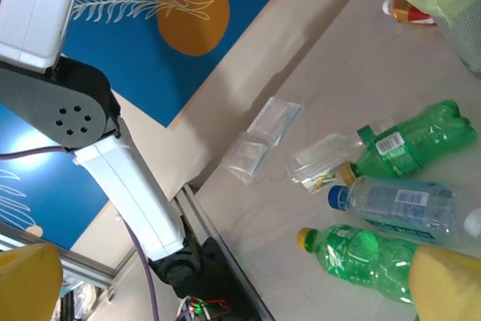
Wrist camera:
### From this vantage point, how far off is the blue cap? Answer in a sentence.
It's 46.0 centimetres away.

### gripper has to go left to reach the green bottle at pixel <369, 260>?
No.

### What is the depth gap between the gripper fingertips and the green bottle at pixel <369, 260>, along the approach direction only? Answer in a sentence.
I'd say 20.6 centimetres.

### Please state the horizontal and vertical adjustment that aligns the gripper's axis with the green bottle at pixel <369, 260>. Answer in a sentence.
Move the gripper 14.4 centimetres right and 21.2 centimetres down.

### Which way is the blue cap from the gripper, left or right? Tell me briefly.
Should be right.

